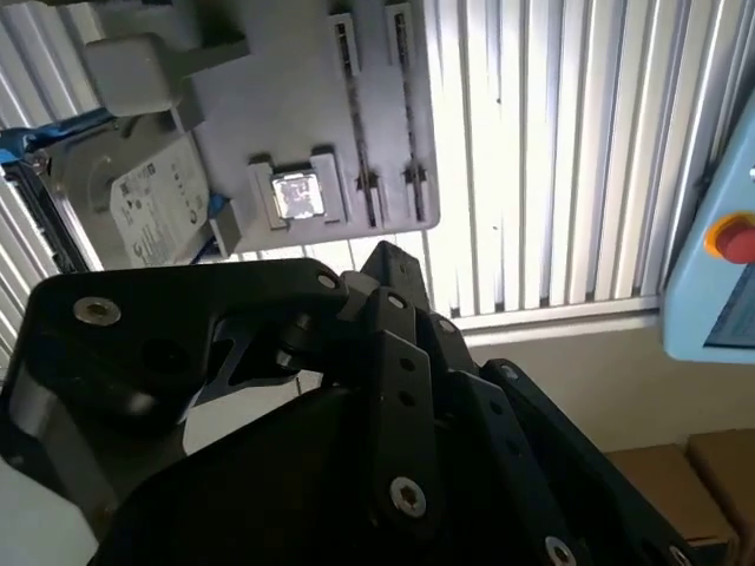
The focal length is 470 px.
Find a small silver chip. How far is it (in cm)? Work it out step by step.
Location: (297, 191)
Endpoints: (294, 173), (301, 219)
Size in the image = sqrt((301 - 294)^2 + (219 - 173)^2) = 47 px
True size: about 3.4 cm
Distance = focal length * true size / size in the image = 470 * 3.4 / 47 = 34.0 cm
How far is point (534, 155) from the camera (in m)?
0.35
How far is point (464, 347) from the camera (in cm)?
12.1
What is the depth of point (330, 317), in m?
0.11
